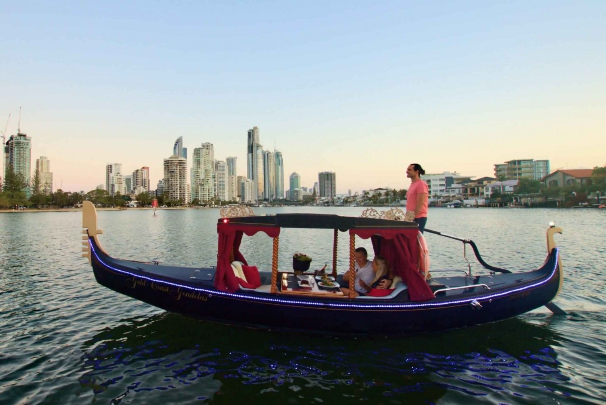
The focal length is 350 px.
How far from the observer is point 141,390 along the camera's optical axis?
5.82 m

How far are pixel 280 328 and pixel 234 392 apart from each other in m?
1.95

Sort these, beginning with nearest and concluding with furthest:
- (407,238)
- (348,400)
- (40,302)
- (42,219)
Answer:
(348,400) < (407,238) < (40,302) < (42,219)

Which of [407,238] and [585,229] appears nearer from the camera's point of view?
[407,238]

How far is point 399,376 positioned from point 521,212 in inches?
3276

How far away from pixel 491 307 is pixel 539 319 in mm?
2730

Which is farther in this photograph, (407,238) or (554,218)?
(554,218)

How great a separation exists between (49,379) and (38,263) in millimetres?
15509

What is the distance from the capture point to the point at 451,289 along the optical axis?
7488 mm

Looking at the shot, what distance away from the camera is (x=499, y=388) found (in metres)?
5.95

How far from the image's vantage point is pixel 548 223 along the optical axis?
45.3m

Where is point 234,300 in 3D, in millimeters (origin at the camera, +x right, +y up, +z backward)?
(-1480, -2126, -7516)

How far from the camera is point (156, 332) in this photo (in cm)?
838

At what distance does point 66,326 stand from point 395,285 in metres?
8.37

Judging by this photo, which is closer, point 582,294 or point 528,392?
point 528,392

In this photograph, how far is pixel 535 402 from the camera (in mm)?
5594

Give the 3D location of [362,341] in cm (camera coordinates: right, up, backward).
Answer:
(133, -308, -768)

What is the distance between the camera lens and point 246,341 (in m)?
7.70

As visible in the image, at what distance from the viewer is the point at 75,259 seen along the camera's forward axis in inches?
778

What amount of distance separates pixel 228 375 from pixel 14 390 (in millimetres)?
3522

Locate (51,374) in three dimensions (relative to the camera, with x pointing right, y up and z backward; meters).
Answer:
(-4.66, -3.18, -6.41)

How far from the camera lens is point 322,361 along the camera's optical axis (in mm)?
6824

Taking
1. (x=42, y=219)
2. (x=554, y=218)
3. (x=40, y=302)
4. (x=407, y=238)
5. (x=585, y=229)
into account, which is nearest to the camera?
(x=407, y=238)
